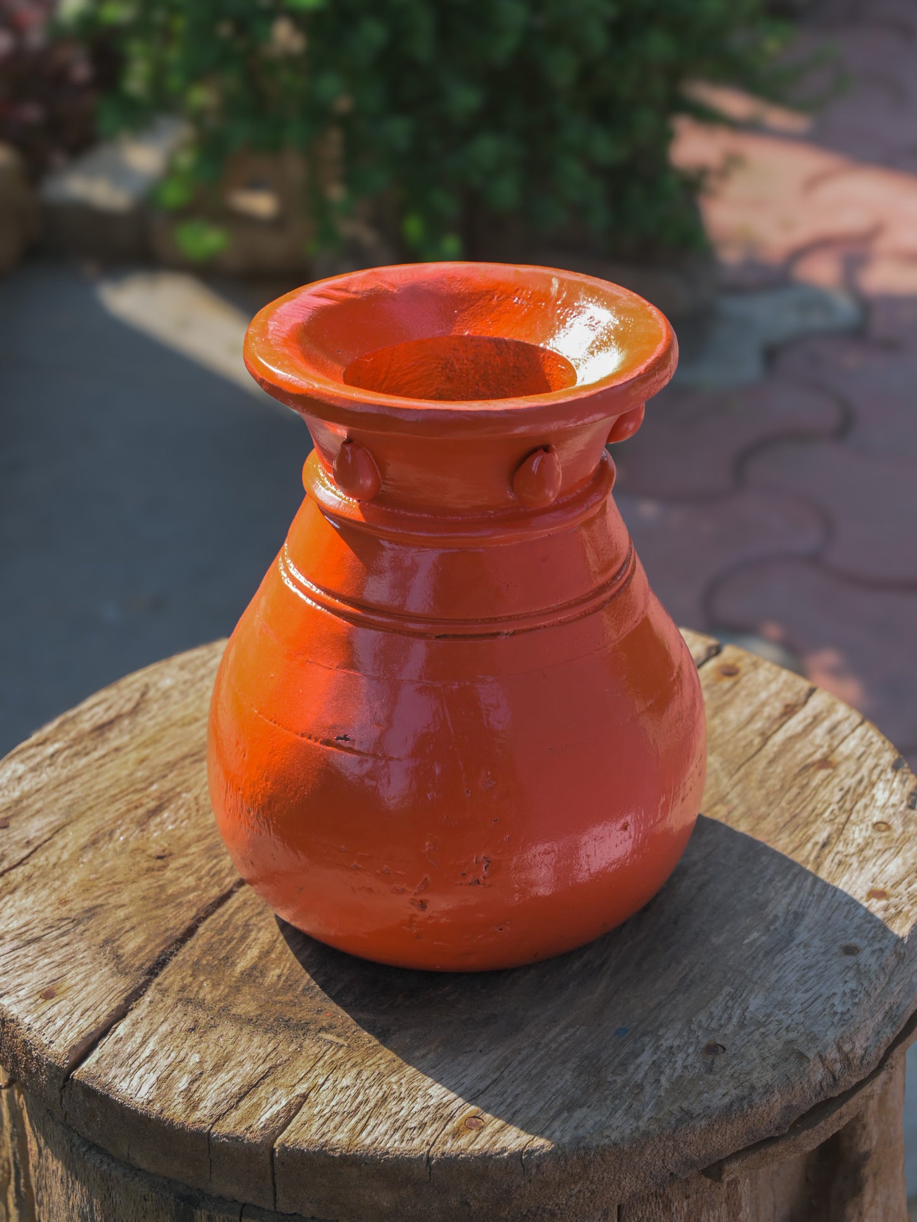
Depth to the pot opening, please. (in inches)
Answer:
~29.2 inches
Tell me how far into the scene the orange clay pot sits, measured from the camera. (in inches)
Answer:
~27.1 inches
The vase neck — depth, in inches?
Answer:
~26.1 inches
